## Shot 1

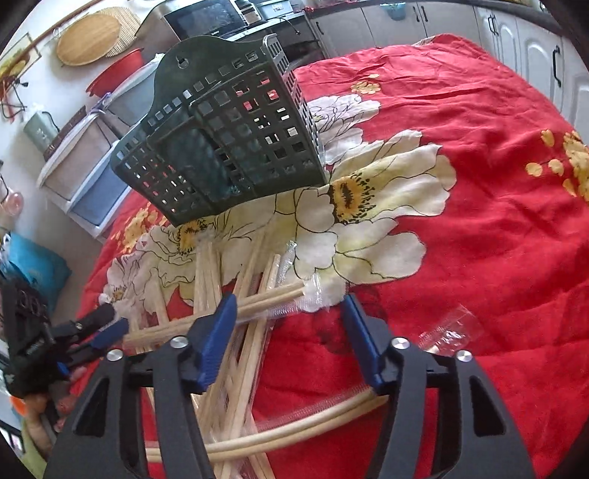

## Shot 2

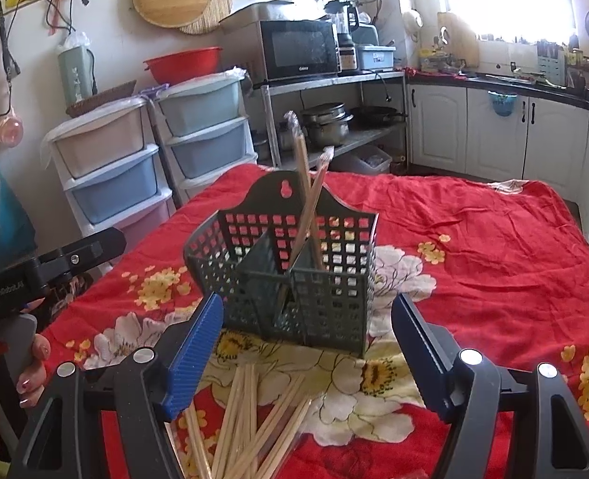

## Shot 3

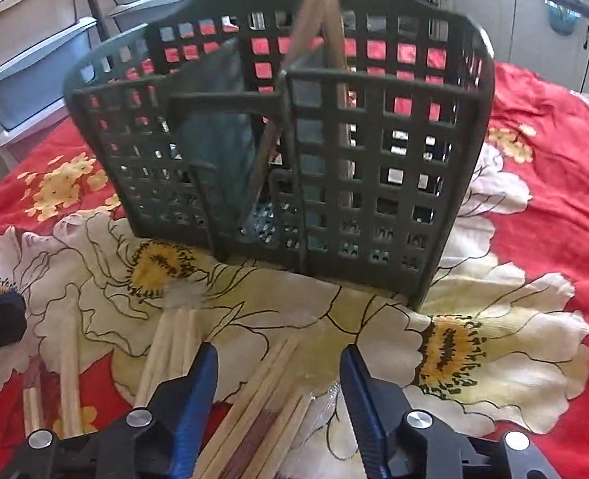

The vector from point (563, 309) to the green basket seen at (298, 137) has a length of 15.0 centimeters.
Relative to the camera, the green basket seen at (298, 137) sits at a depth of 11.4 centimeters.
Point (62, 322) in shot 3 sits 16.0 centimeters from the camera.
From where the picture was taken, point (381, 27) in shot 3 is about 13.6 centimeters away.
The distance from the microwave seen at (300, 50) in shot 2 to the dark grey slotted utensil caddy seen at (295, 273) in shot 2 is 111.0 centimeters.
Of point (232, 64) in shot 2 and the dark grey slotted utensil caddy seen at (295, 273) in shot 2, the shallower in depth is the dark grey slotted utensil caddy seen at (295, 273) in shot 2.
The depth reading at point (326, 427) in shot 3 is 11.8 centimeters.
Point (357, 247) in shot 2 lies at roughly 27.8 centimeters from the camera.
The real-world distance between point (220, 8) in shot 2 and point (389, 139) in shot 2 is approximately 135.6 centimeters.
